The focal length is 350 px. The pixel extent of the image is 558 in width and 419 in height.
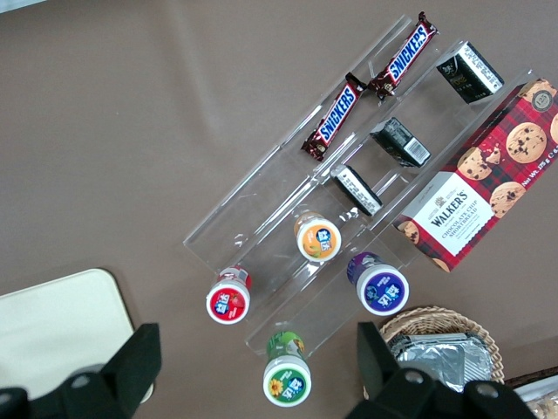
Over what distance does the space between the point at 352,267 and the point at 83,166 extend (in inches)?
17.52

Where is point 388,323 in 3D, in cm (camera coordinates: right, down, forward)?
(17.4, 19.5, 58.2)

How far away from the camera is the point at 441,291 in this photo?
591mm

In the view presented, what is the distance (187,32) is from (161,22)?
41mm

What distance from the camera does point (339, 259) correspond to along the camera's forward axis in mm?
562

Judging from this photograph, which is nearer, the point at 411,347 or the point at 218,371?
the point at 411,347

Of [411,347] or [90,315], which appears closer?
[411,347]

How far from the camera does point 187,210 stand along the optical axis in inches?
22.23

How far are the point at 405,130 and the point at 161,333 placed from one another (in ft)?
1.703

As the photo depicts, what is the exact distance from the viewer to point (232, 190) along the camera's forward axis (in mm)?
562

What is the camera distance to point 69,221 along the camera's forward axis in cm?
56.1

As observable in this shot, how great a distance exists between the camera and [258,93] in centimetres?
55.1

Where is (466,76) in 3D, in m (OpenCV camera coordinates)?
(0.222, -0.159, 0.425)

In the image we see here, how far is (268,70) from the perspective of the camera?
1.796ft

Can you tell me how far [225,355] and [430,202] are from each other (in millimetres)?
419

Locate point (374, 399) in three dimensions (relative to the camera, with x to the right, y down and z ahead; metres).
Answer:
(0.024, 0.052, 0.093)

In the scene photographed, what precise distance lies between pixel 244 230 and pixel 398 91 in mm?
328

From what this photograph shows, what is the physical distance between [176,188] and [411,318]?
43.3 centimetres

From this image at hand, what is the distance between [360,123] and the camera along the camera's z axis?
1.827 ft

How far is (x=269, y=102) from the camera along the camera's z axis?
0.553 meters
